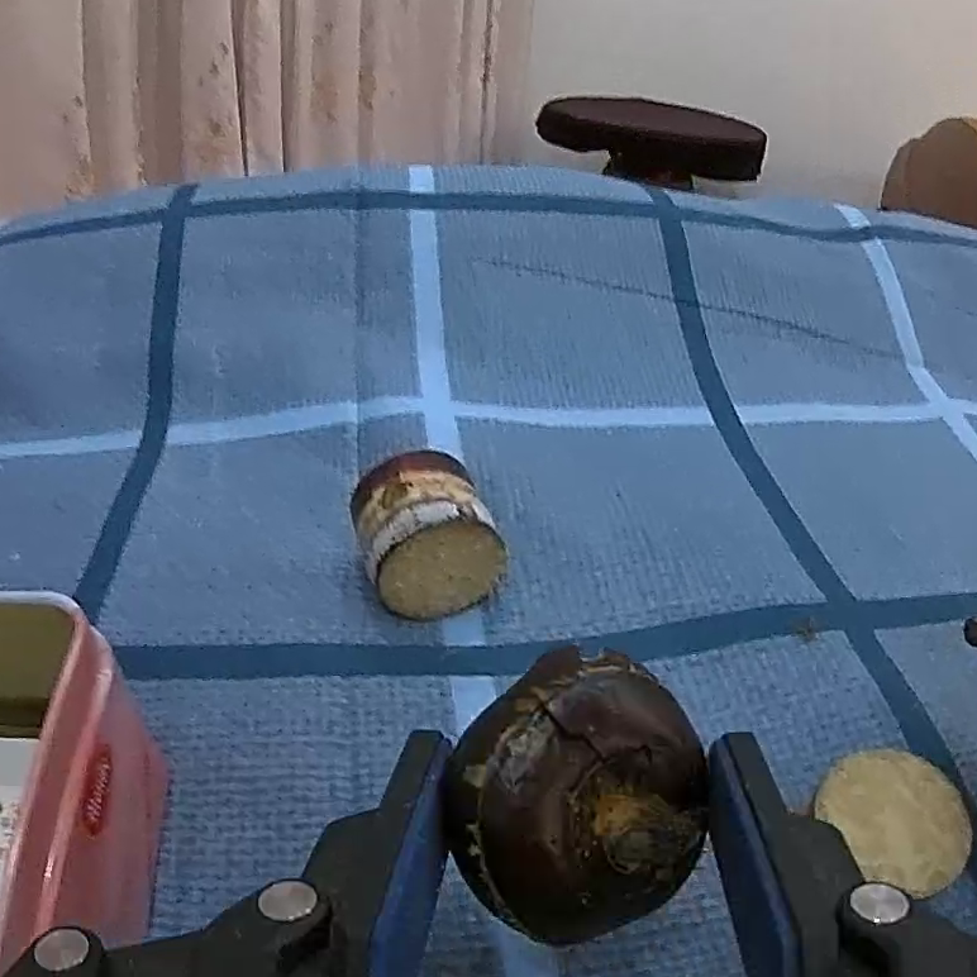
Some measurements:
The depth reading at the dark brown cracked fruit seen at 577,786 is 0.102 metres.
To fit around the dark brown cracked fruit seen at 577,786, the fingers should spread 0.041 metres.
